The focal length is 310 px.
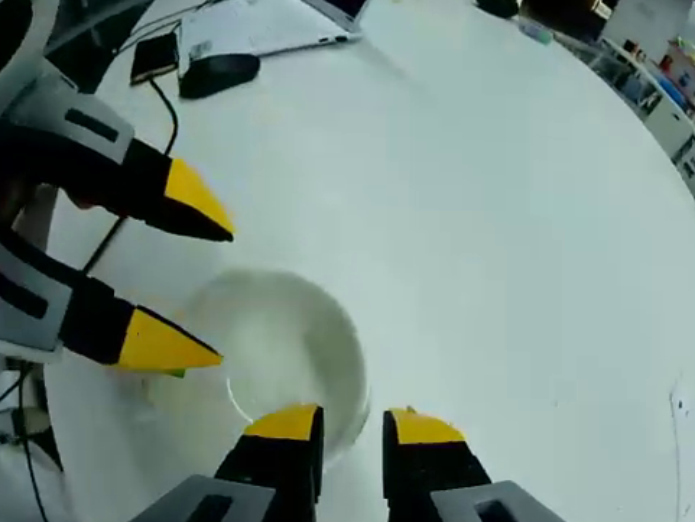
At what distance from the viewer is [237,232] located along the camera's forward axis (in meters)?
0.216

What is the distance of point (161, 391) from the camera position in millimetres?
158

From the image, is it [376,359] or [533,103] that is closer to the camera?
[376,359]

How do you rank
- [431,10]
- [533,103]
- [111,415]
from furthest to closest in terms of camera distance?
1. [431,10]
2. [533,103]
3. [111,415]

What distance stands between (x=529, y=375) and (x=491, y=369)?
0.114 ft

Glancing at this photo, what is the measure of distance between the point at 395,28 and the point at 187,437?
24.10 inches

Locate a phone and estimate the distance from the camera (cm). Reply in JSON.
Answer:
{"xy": [153, 57], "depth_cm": 32.0}

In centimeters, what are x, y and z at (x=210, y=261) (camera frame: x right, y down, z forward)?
(-9.8, 0.0, 20.4)

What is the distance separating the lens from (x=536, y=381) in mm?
183

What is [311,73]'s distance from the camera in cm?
31.9

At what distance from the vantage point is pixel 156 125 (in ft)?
0.871

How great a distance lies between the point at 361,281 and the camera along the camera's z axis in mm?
207

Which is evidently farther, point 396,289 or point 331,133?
point 331,133

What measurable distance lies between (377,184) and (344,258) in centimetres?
7.4

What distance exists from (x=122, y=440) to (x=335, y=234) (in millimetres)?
219

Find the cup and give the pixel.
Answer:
[295,343]

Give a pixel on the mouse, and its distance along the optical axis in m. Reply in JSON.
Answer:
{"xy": [216, 70], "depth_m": 0.278}

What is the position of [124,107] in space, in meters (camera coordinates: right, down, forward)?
(-0.290, -0.201, 0.282)

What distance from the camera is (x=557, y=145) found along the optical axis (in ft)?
1.020

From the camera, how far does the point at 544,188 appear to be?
26.9cm
